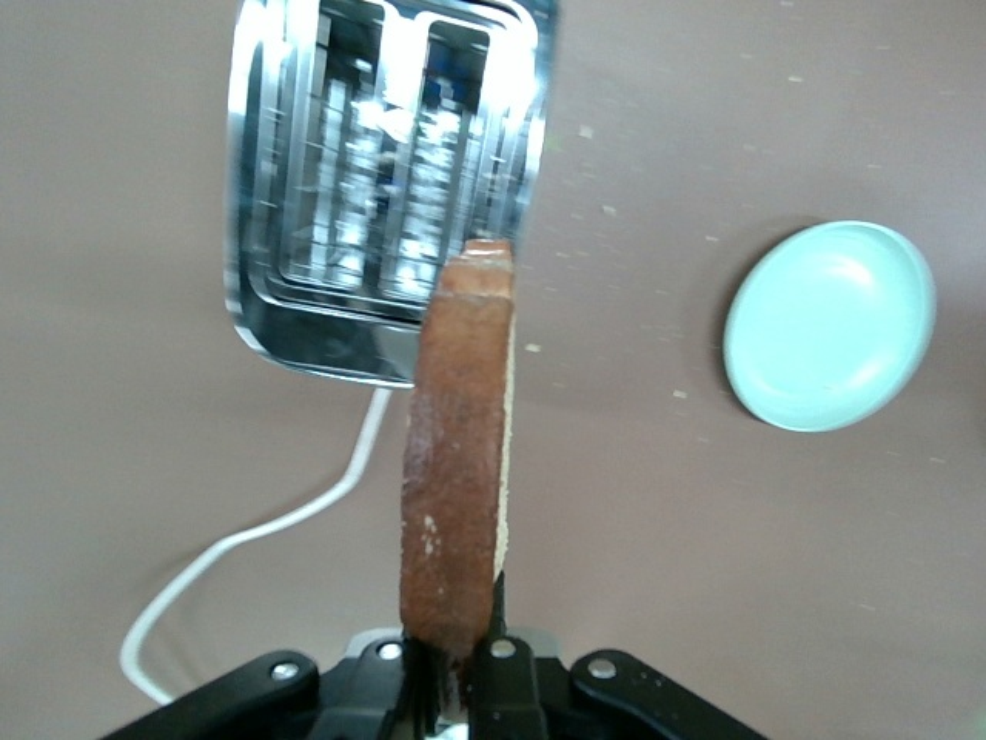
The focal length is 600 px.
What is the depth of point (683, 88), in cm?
48.0
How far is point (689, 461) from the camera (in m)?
0.595
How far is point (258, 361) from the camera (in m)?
0.508
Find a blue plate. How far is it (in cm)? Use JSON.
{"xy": [829, 322], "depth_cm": 55.9}
